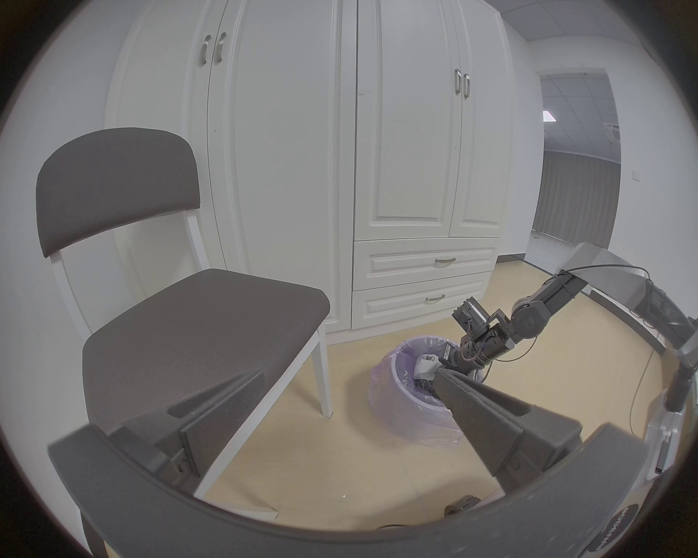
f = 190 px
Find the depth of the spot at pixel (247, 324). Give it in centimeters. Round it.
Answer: 24 cm.
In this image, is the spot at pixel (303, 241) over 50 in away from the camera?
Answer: No
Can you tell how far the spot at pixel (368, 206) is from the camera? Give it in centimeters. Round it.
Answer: Roughly 55 cm.
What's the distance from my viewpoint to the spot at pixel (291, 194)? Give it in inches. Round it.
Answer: Somewhere near 19 in.
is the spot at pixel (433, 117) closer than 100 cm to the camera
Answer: Yes
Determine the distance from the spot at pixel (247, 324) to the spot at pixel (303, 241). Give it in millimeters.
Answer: It comes to 353 mm.
